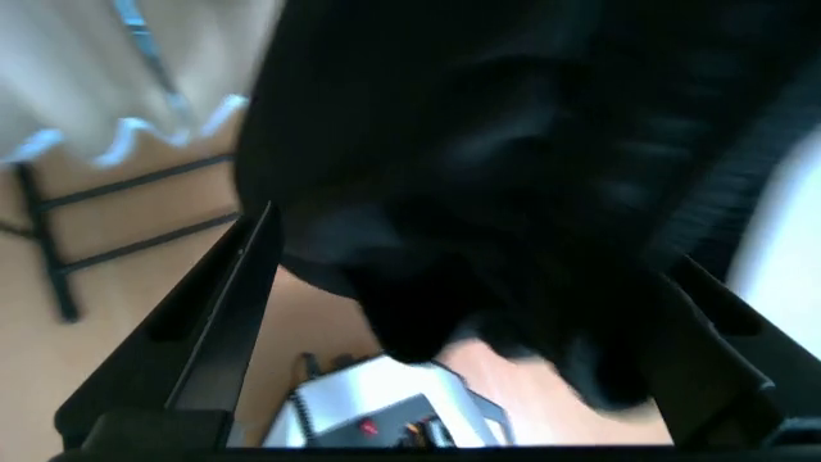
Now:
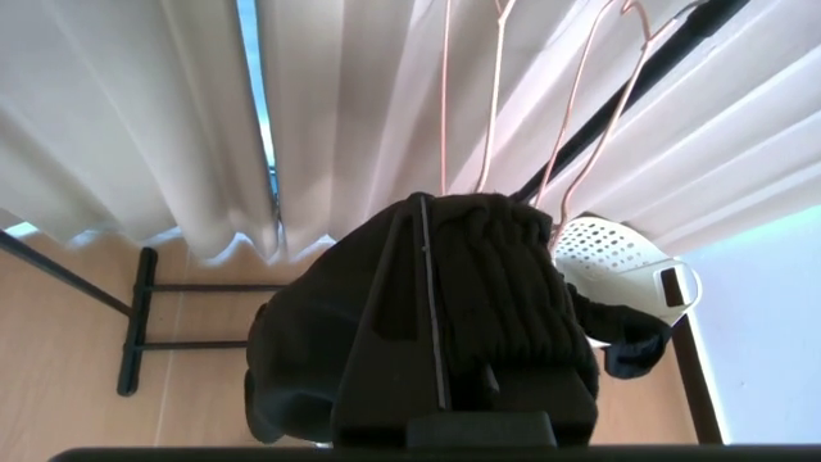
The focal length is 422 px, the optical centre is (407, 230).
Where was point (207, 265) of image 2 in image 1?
[103, 164]
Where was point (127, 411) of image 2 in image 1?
[82, 337]
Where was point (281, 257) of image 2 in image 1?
[189, 132]
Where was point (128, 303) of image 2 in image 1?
[28, 227]
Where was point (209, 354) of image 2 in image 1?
[149, 255]
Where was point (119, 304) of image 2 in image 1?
[7, 225]
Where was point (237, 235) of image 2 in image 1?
[126, 121]
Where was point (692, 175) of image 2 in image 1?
out of view
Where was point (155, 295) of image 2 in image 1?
[57, 211]
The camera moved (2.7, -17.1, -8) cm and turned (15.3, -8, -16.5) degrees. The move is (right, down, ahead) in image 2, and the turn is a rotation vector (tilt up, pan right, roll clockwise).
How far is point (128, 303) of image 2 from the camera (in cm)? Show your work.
Same point in image 1: (28, 227)
Lens distortion: small
Without the rotation = (28, 227) rotated by (-15.3, 8, 16.5) degrees = (121, 244)
Parallax in y = 244 - 303 = -59 px
Pixels from centre = 244 - 230 = 14 px
Depth = (focal length · move down - pixels from centre · move ahead) / parallax = (422 · (-17.1) - 14 · (-8)) / (-59) = (-7216.2 - (-112)) / (-59) = -7104.2 / (-59) = 120.4 cm
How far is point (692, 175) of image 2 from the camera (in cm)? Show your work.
Same point in image 1: out of view, so can't triangulate
Depth ≈ 100.5 cm
